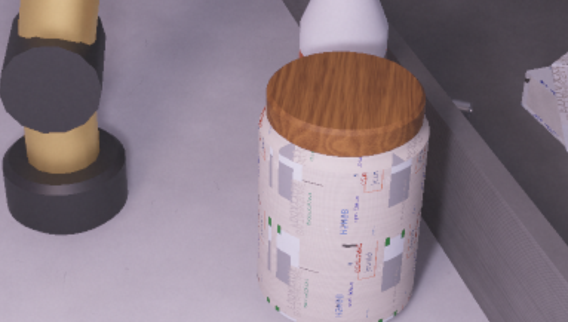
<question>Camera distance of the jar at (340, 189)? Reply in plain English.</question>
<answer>521 millimetres or so.</answer>
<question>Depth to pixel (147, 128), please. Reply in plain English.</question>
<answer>Roughly 727 millimetres from the viewpoint.</answer>
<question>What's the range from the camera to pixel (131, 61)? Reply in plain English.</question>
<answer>About 796 millimetres.</answer>
